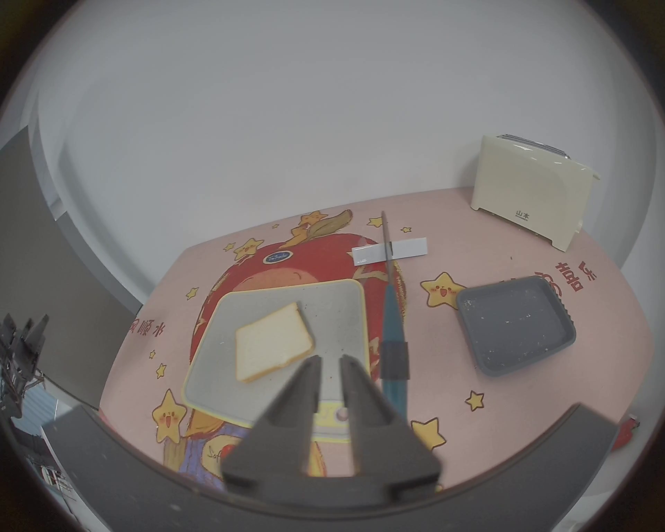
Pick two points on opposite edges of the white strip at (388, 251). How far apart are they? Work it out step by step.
Actual span ~ 11.7 cm
Opposite edges: (352, 257), (427, 245)
Span in the image = sqrt((427 - 352)**2 + (257 - 245)**2) = 76 px
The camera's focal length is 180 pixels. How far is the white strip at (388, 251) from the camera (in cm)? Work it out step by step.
Distance from the camera = focal length * actual span / span in the image = 180 * 11.7 / 76 = 27.7 cm
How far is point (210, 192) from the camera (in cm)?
42.3
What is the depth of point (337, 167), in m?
0.391
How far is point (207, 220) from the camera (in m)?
0.483
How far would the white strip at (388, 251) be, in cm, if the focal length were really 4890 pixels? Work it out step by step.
Distance from the camera = focal length * actual span / span in the image = 4890 * 11.7 / 76 = 752.8 cm
